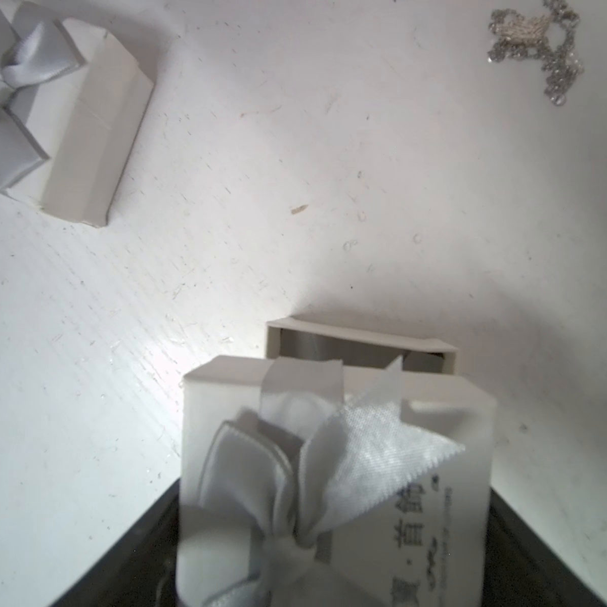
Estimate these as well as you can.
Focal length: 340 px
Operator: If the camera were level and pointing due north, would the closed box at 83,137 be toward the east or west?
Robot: West
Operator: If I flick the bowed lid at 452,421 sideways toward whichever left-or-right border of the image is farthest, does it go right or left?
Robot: Left
